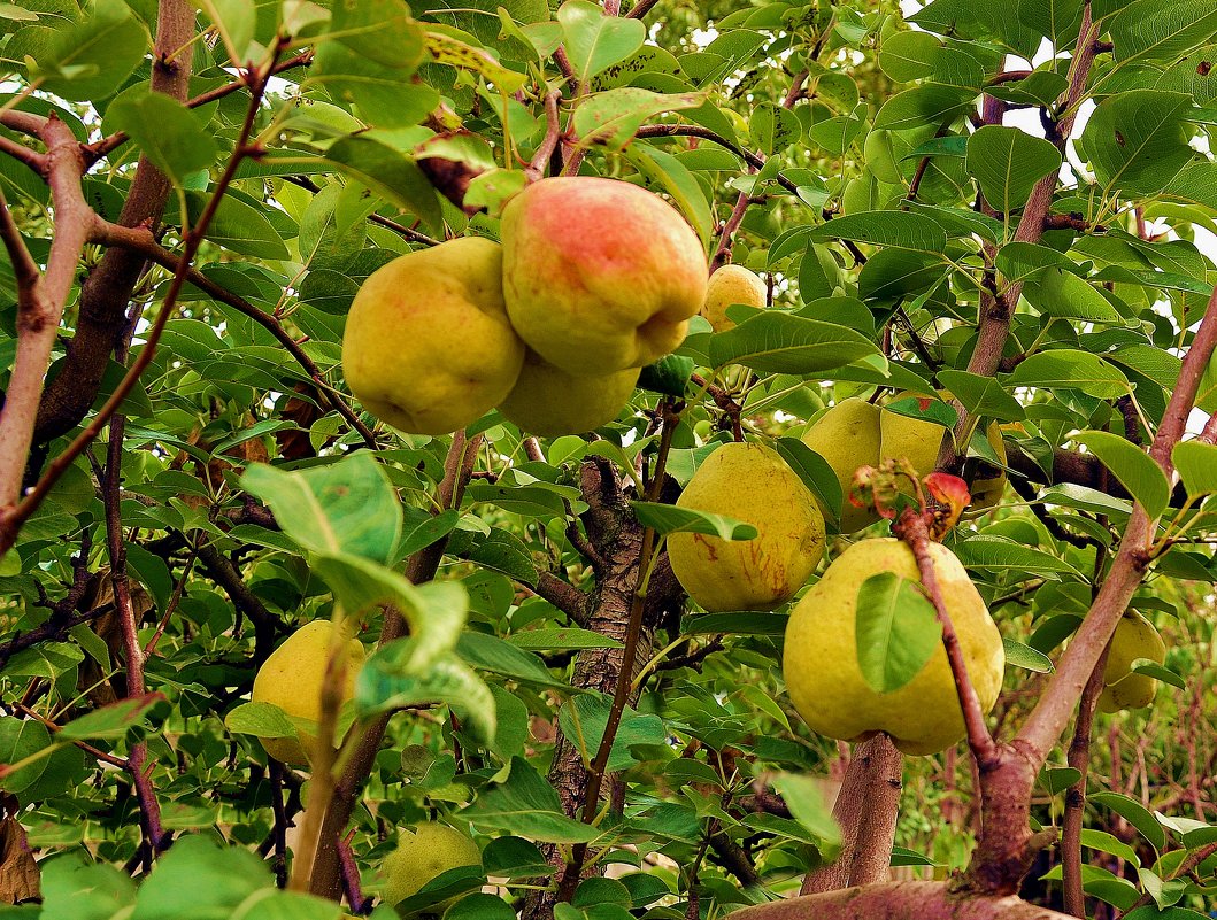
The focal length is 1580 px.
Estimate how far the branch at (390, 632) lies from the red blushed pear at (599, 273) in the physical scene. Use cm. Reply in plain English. The straight-line distance between the red blushed pear at (599, 273) and the branch at (390, 632) is 20.9 centimetres.
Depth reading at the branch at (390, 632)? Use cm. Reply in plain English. In camera coordinates, the branch at (390, 632) has a depth of 68.3 centimetres.
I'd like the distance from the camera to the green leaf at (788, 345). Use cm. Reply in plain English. In this image, the depth of the green leaf at (788, 345) is roughly 65.5 centimetres.
